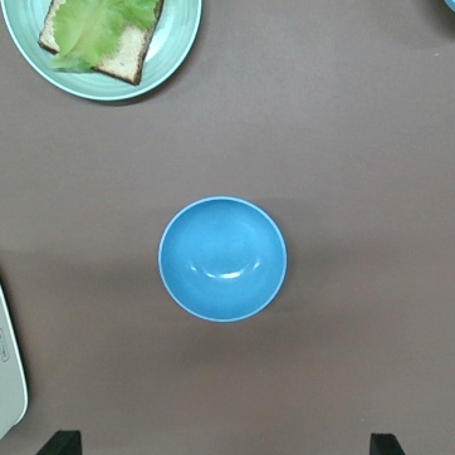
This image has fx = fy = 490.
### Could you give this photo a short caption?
A robot gripper's view looking down on a table of simple dishes and a bit of food.

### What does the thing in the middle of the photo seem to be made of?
It looks like smooth, glossy plastic or glazed ceramic.

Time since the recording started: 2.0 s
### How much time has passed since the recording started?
2.0 seconds

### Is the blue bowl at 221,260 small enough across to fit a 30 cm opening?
yes

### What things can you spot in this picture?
There is a blue bowl, a plate with bread and lettuce, a pale rounded object at the left edge, a bit of something blue in the top right corner, and two dark gripper tips.

